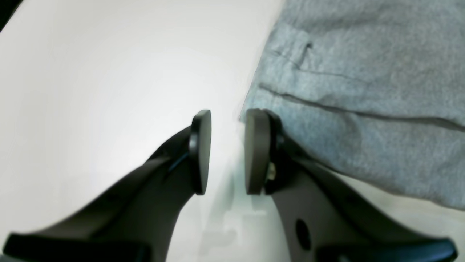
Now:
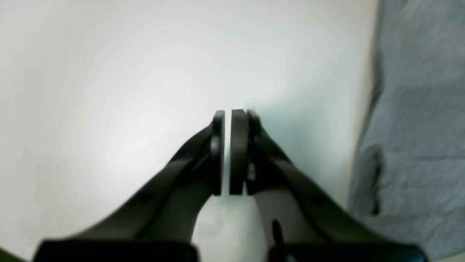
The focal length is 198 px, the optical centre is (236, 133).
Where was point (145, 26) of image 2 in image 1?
[120, 100]
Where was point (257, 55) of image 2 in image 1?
[219, 120]
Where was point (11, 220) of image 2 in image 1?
out of view
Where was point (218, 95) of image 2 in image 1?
hidden
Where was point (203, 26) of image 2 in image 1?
[170, 97]
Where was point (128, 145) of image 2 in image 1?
hidden
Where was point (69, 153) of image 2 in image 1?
[46, 215]
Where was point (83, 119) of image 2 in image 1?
[61, 183]
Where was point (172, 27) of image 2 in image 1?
[142, 100]
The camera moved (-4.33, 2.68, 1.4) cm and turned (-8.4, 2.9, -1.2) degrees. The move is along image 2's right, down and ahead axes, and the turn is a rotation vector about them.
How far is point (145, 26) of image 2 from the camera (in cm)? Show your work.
In image 1: (120, 100)
Lens distortion: small
With the camera's turn undone = (120, 100) rotated by (8.4, -2.9, 1.2) degrees = (102, 65)
Shift in x = 102 − 145 = -43 px
Pixels from centre = 102 − 236 = -134 px
Depth = (focal length × move right − pixels from centre × move ahead) ÷ shift = (198 × (-4.33) − (-134) × 1.4) ÷ (-43) = (-857.34 − (-187.6)) ÷ (-43) = -669.74 ÷ (-43) = 15.6 cm
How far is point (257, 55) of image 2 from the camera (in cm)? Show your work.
In image 1: (219, 120)
Lens distortion: small
With the camera's turn undone = (219, 120) rotated by (8.4, -2.9, 1.2) degrees = (209, 90)
Shift in x = 209 − 257 = -48 px
Pixels from centre = 209 − 236 = -27 px
Depth = (focal length × move right − pixels from centre × move ahead) ÷ shift = (198 × (-4.33) − (-27) × 1.4) ÷ (-48) = (-857.34 − (-37.8)) ÷ (-48) = -819.54 ÷ (-48) = 17.1 cm
